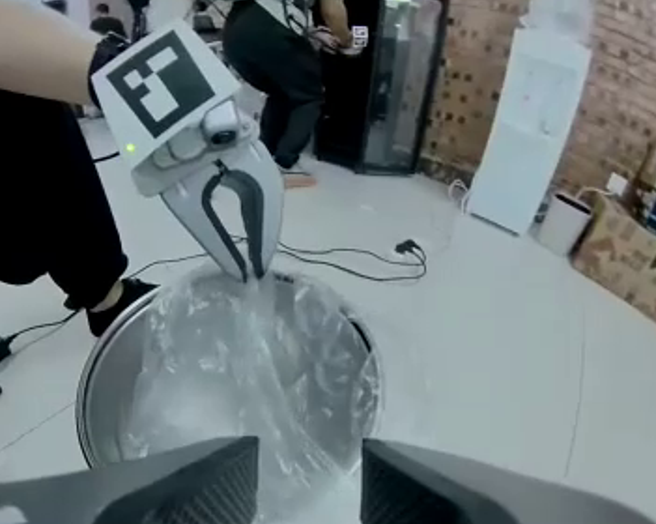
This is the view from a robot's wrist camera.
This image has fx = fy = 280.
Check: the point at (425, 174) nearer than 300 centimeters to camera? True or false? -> true
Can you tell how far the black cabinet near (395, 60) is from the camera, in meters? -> 1.360 meters
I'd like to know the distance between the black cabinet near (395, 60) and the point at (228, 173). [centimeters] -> 157.7 centimeters
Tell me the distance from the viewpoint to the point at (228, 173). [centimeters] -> 22.2 centimeters
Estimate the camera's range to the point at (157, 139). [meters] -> 0.159 meters
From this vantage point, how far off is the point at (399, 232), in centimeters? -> 106.7 centimeters
